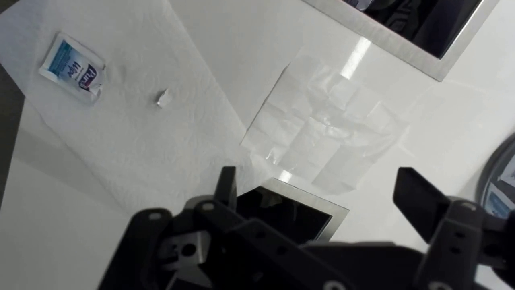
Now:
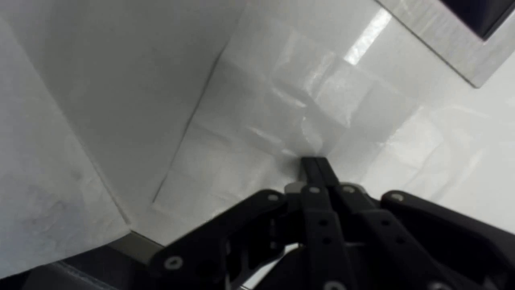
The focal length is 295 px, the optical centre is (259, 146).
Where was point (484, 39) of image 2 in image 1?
[440, 58]
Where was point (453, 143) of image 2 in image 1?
[432, 110]
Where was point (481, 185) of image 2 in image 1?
[451, 130]
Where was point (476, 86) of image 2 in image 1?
[439, 81]
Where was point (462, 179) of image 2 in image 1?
[440, 128]
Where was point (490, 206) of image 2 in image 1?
[457, 141]
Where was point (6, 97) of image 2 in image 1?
[216, 117]
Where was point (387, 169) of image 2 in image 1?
[399, 128]
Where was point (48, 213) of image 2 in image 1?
hidden
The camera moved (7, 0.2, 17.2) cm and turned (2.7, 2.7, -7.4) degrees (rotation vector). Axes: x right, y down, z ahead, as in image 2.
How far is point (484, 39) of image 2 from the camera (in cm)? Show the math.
Match in image 1: (440, 58)
Lens distortion: small
Corrected for the turn = (440, 58) rotated by (-2.7, -2.7, 7.4) degrees = (428, 97)
Parallax in y = 97 - 39 = 58 px
Pixels from centre = 97 - 146 = -49 px
Depth = (focal length × move down - pixels from centre × move ahead) / parallax = (295 × 0.2 - (-49) × 17.2) / 58 = (59 - (-842.8)) / 58 = 901.8 / 58 = 15.5 cm
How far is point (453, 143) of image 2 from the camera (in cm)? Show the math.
Match in image 1: (432, 110)
Lens distortion: small
Corrected for the turn = (432, 110) rotated by (-2.7, -2.7, 7.4) degrees = (416, 146)
Parallax in x = 416 - 453 = -37 px
Pixels from centre = 416 - 259 = 157 px
Depth = (focal length × move right - pixels from centre × move ahead) / parallax = (295 × 7 - 157 × 17.2) / (-37) = (2065 - 2700.4) / (-37) = -635.4 / (-37) = 17.2 cm
